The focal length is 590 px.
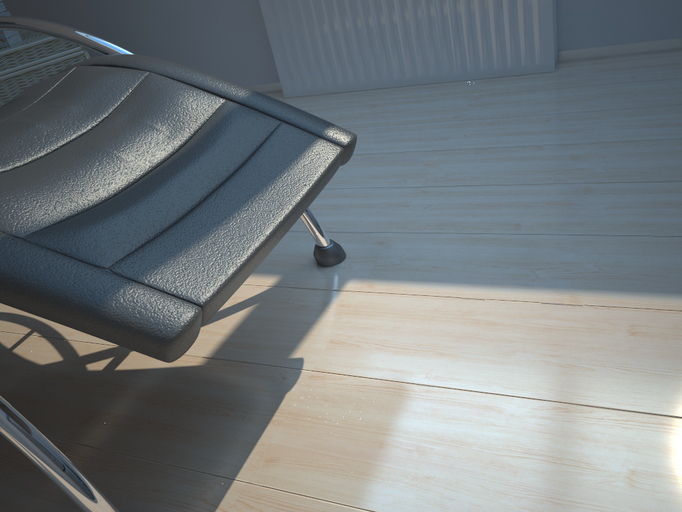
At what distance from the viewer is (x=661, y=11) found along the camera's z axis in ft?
6.99

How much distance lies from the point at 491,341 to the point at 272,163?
1.65 feet

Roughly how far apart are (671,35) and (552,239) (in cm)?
137

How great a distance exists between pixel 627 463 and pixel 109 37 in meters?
3.16

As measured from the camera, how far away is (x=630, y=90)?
1941mm

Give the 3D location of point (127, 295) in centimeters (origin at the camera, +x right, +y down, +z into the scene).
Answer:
(-26, 5, 71)

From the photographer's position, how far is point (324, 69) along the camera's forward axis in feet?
8.57

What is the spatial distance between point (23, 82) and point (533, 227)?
2079 mm

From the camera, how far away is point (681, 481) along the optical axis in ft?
2.52

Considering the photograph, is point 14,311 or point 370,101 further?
point 370,101

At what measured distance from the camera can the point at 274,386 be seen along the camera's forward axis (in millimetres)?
1090

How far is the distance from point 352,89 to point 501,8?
71 cm

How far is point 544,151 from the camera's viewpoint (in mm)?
1691

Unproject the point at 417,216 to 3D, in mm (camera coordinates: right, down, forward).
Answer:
(198, -102, 1524)

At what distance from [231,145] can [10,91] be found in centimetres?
178

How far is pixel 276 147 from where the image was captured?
1056 mm

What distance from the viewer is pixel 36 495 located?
989 millimetres

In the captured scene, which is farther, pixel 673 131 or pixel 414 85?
pixel 414 85

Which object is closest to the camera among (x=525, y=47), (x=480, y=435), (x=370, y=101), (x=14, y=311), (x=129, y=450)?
(x=480, y=435)

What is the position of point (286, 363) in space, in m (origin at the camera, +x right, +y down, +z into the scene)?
(-0.11, 0.21, 1.14)

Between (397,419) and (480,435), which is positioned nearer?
(480,435)

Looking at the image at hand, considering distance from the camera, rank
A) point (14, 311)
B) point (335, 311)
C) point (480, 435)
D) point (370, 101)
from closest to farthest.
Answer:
point (480, 435)
point (335, 311)
point (14, 311)
point (370, 101)

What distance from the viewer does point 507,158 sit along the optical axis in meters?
1.70
